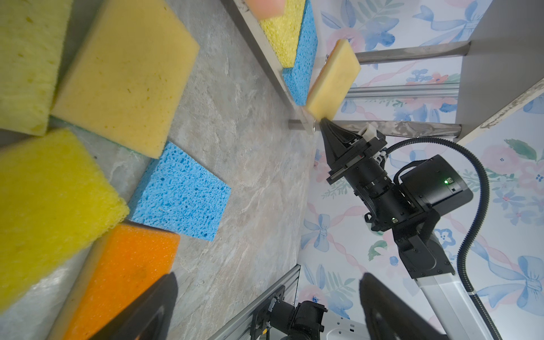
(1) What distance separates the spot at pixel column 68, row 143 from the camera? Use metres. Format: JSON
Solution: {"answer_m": 0.118}
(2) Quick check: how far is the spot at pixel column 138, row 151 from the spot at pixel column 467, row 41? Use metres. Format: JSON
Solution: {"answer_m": 0.574}
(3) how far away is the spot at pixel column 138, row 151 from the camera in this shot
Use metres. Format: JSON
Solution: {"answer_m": 0.155}
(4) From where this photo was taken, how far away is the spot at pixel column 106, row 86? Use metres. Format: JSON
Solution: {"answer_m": 0.130}
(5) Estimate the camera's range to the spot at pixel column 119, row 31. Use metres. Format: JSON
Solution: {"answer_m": 0.133}
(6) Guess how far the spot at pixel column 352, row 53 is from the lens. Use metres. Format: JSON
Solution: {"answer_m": 0.324}
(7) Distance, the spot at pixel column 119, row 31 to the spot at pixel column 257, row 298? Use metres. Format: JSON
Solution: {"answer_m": 0.505}
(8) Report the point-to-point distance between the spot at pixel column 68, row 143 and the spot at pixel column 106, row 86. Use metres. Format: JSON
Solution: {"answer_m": 0.043}
